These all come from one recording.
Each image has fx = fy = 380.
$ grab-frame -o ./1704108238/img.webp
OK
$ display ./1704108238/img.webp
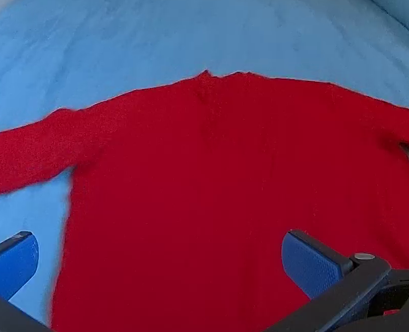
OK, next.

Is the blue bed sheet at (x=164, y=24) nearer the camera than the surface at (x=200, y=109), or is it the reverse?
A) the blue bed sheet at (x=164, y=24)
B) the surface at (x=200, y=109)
B
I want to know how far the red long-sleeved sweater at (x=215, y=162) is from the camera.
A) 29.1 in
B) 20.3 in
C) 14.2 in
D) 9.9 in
B
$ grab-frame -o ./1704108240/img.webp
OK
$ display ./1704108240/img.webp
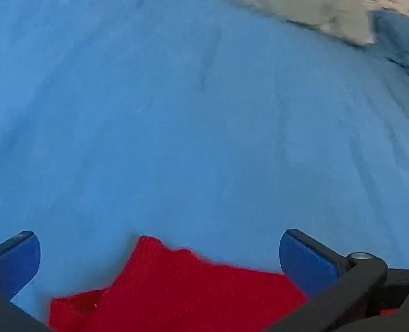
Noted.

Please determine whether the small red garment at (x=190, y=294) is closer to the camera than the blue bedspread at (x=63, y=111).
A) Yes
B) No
A
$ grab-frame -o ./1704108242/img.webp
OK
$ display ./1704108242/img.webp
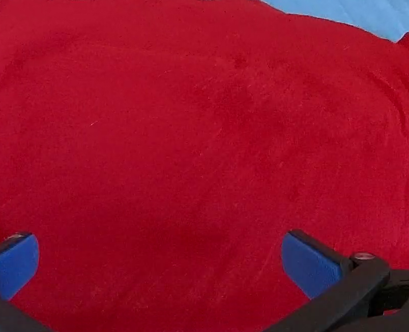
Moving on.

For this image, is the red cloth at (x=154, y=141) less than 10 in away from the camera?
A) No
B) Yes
B
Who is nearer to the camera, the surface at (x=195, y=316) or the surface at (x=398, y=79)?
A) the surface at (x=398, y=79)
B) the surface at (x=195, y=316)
B
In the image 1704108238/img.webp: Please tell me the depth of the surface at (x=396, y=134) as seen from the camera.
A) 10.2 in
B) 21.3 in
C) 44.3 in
B
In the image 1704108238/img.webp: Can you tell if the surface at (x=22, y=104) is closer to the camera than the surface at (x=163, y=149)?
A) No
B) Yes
A
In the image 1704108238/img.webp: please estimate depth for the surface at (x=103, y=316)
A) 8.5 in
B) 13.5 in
B
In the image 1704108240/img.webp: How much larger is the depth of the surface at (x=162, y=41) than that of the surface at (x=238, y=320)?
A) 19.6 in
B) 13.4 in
B
